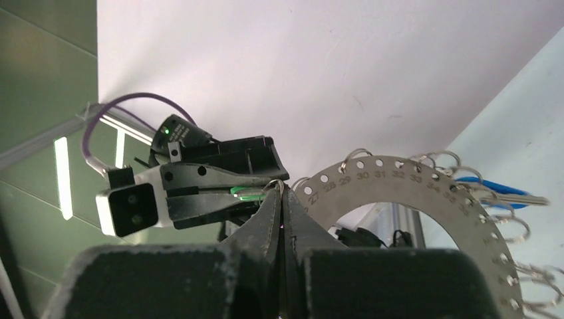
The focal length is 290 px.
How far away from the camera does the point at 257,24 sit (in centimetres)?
66.4

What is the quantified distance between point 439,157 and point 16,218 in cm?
234.2

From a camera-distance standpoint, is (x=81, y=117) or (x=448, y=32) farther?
(x=81, y=117)

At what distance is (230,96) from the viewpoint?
78.6 centimetres

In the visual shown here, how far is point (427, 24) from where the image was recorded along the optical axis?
1.895 ft

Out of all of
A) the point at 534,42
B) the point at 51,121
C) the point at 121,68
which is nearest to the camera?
the point at 534,42

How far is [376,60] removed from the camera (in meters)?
0.64

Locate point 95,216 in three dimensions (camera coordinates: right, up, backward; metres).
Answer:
(-1.025, -0.306, -1.538)

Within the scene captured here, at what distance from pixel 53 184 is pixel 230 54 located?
1411mm

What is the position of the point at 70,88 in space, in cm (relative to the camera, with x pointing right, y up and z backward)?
(-84.8, 28.5, -112.0)

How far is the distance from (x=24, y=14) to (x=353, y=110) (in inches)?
46.80

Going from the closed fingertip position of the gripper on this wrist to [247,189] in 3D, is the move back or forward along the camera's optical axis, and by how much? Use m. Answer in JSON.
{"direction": "forward", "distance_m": 0.057}

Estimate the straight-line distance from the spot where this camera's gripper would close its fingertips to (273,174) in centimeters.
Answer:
4.7

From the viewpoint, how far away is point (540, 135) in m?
0.41

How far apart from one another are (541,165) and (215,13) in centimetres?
68.9

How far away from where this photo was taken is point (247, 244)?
0.08 m

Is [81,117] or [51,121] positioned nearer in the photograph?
[81,117]

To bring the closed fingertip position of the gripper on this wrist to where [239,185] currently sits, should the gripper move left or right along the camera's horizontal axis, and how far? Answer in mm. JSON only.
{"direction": "left", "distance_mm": 32}

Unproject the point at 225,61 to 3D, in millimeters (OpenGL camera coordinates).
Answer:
(-150, 255, -733)

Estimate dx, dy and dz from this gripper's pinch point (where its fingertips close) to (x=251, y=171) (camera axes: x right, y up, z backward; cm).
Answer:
(-2.7, 0.8, -9.2)

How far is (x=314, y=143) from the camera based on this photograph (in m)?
0.80

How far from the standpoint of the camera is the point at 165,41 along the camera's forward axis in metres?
0.75

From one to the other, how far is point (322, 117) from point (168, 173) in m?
0.56

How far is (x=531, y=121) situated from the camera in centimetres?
43.9

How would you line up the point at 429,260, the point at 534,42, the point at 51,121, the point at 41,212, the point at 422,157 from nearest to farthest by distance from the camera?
the point at 429,260 < the point at 534,42 < the point at 422,157 < the point at 51,121 < the point at 41,212

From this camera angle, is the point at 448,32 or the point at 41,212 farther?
the point at 41,212

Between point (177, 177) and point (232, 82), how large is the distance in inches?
22.37
